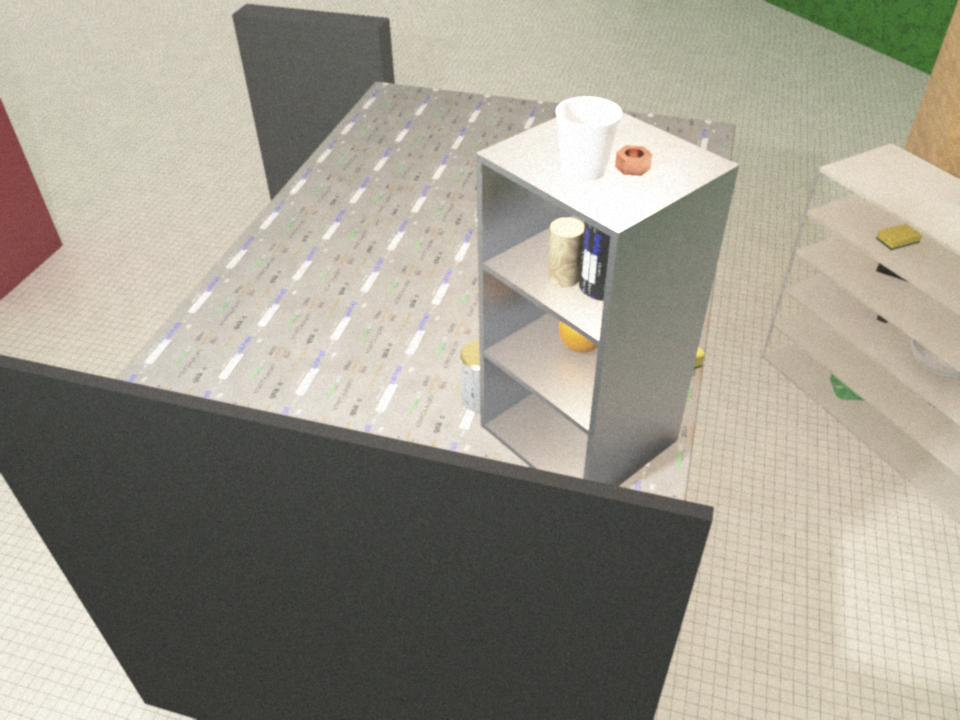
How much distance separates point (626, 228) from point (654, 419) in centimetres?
42.4

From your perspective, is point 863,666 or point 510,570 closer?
point 510,570

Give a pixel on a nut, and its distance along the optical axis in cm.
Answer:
(633, 160), 100.5 cm

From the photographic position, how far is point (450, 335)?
5.191ft

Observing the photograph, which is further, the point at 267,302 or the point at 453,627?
the point at 267,302

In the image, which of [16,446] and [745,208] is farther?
[745,208]

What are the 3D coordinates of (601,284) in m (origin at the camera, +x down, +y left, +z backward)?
(-0.098, -0.158, -1.080)

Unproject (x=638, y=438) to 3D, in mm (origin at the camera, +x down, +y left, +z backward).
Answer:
(119, -241, -1266)

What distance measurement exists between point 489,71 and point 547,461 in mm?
3301

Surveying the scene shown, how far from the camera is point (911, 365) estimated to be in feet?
7.191

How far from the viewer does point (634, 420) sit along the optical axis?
122.1 centimetres

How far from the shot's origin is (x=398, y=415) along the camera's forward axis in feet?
4.691

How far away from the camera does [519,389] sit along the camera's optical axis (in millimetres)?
1414

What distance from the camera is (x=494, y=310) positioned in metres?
1.248

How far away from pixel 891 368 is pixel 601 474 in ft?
4.299

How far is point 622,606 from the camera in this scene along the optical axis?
1.053m

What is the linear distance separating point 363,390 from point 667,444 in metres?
0.533

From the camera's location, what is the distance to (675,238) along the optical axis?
40.21 inches
